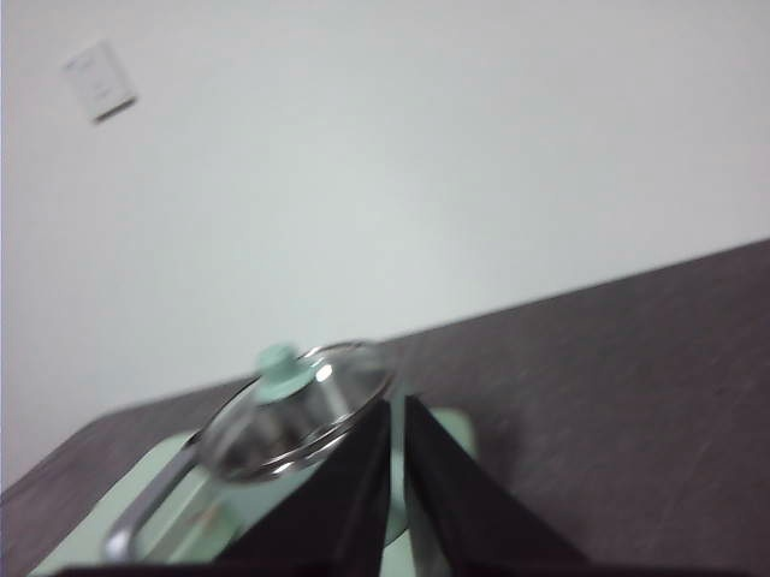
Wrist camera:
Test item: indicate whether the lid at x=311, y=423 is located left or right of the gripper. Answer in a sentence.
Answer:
To line up with the lid at x=311, y=423, the gripper must shift left.
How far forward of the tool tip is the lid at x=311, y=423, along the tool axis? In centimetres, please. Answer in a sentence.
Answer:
Projected onto the approach axis, the distance from the fingertips to the lid at x=311, y=423 comes to 22.9 centimetres.
